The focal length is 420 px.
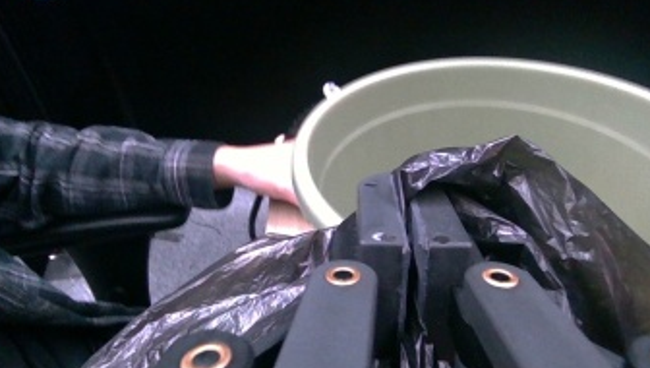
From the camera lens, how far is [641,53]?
1.231 m

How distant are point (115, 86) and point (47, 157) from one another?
3.106 ft

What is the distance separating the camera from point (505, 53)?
1240 mm

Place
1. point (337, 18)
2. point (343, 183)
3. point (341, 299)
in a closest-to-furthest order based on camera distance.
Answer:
1. point (341, 299)
2. point (343, 183)
3. point (337, 18)

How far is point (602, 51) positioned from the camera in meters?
1.231

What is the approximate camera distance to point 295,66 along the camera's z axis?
1.272 meters

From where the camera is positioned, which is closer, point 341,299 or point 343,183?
point 341,299

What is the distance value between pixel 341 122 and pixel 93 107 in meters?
1.299

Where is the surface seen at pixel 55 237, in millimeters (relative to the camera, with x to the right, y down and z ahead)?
(-294, 58, 480)

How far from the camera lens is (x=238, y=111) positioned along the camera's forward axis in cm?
136.7

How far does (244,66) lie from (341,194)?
1104 millimetres

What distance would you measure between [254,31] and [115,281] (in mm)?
869

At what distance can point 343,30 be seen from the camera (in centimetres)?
120.6

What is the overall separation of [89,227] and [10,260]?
0.074 meters

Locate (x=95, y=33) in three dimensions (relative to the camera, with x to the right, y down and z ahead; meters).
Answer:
(-0.644, -0.424, 1.218)

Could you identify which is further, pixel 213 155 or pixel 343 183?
pixel 213 155

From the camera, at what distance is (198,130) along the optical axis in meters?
1.411

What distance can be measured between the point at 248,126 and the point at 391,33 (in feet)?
1.784

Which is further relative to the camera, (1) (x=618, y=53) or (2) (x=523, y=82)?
(1) (x=618, y=53)

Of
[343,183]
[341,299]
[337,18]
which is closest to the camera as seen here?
[341,299]

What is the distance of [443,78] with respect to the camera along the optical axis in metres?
0.297

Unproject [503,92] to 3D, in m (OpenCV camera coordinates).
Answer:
(0.130, -0.067, 0.295)

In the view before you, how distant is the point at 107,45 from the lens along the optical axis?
4.062ft
